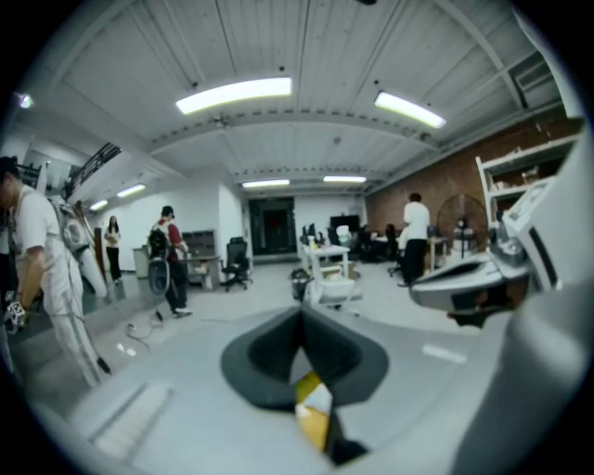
the surface at (328,111) to the surface at (308,206) straight line (cm): 321
straight-line distance the surface at (317,268) to the surface at (410,242) (cm): 173
the surface at (308,206) camera distance (cm): 474
direct distance the surface at (230,211)–the surface at (232,249) (cm): 104
